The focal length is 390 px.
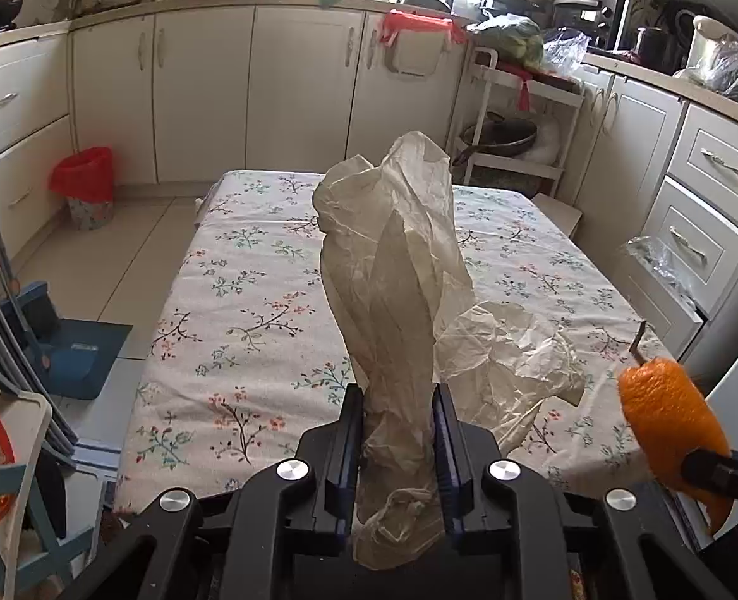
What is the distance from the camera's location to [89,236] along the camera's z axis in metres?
1.120

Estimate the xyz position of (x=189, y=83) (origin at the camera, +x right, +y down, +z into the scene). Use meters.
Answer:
(-0.640, -0.751, 1.111)

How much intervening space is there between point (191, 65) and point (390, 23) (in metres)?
0.688

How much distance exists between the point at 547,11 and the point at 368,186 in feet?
6.346

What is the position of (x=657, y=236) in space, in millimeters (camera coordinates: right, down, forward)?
(750, -166, 805)

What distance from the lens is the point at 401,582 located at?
172 mm

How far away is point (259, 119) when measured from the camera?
4.070 feet

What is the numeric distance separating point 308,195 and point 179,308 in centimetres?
26.7

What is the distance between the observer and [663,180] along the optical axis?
30.21 inches

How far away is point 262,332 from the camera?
30.2 cm

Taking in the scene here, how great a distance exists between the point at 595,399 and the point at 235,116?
4.488 ft

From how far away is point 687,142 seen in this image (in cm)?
66.4

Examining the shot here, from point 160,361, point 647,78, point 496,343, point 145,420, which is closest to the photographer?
point 496,343

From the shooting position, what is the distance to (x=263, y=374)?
268 millimetres

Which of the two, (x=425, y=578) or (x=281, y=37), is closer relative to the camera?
(x=425, y=578)

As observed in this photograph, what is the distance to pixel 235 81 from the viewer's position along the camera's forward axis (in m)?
1.138

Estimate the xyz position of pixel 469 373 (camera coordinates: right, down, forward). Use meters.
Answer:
(0.036, 0.027, 0.137)

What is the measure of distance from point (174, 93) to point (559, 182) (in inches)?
55.98

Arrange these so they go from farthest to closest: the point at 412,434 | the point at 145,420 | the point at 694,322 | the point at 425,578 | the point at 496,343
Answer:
the point at 694,322 > the point at 145,420 > the point at 425,578 > the point at 496,343 > the point at 412,434

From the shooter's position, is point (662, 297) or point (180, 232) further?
point (180, 232)

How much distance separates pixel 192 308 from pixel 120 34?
134.2 cm

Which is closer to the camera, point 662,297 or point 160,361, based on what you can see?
point 160,361

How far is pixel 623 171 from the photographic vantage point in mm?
922
